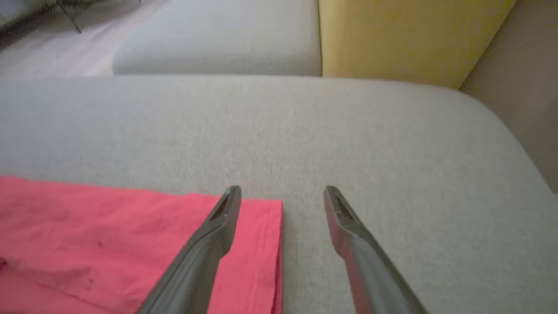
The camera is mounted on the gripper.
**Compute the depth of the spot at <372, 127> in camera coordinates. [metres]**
That's 0.296 m.

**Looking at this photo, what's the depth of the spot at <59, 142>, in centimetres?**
The depth is 28.9 cm.

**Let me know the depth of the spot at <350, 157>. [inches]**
Depth: 10.3 in.

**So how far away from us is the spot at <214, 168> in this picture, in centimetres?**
Its depth is about 25.1 cm.

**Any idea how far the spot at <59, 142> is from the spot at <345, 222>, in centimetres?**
I get 39.7 cm.

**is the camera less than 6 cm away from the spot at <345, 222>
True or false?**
false

